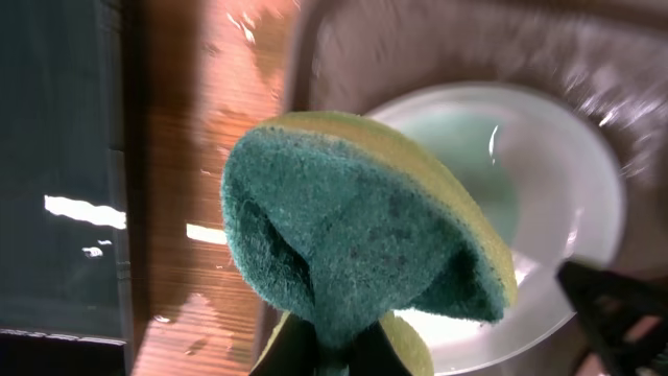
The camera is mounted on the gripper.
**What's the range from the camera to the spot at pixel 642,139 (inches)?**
~7.2 in.

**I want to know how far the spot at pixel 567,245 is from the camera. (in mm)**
~206 mm.

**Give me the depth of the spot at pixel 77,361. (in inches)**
~8.5 in.

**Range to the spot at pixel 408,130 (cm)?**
~17.5 cm.

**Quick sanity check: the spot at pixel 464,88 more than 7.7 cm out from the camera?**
Yes.

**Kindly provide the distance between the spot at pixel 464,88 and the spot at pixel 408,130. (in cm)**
~3.4 cm.

